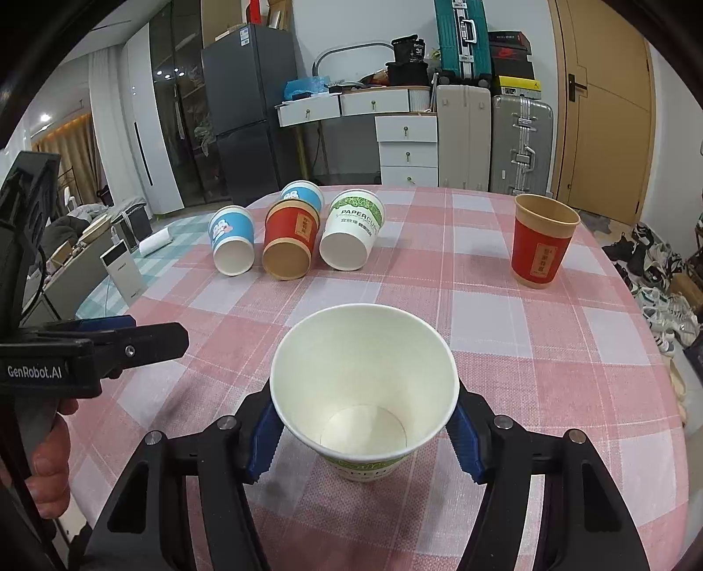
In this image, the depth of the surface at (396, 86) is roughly 114.9 centimetres.
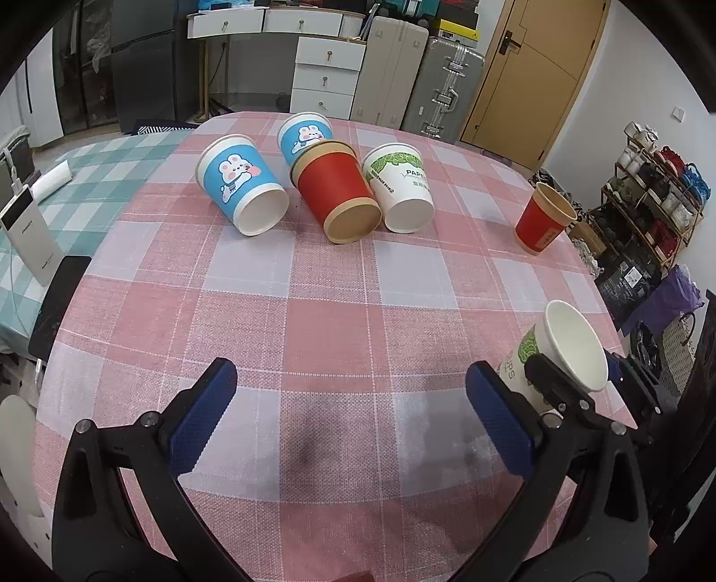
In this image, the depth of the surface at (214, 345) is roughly 18.0 centimetres.
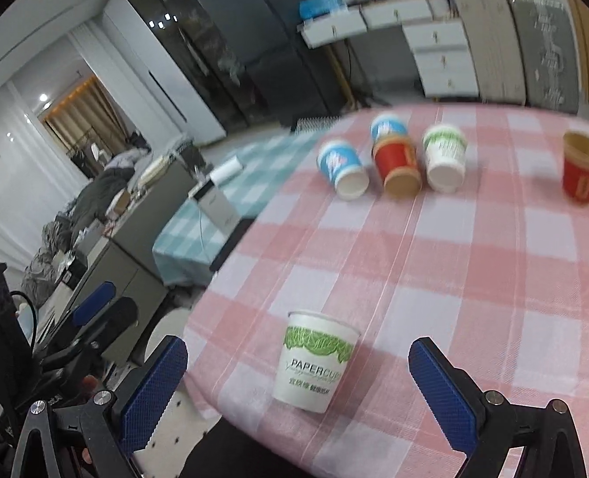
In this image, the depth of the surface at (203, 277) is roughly 82.1 centimetres.
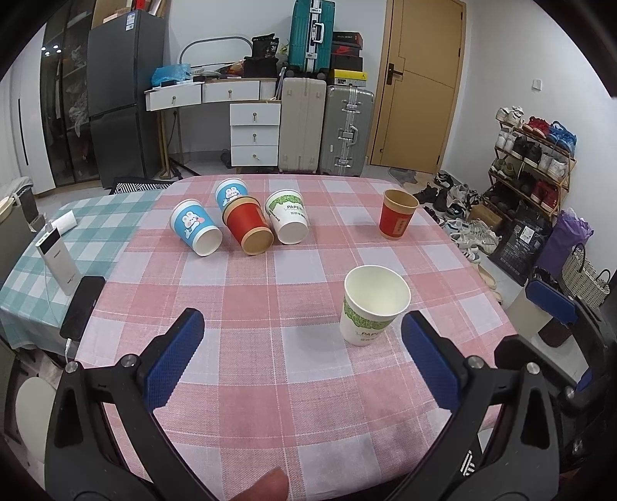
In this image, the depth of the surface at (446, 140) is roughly 221.4 centimetres.
